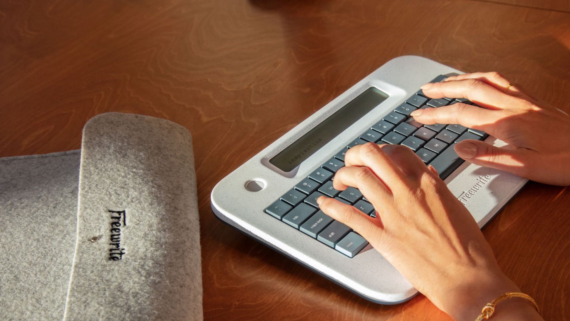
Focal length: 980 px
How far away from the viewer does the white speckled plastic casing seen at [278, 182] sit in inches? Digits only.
32.2

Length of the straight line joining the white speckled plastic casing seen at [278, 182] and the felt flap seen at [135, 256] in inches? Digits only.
5.8

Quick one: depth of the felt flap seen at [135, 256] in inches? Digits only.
28.5

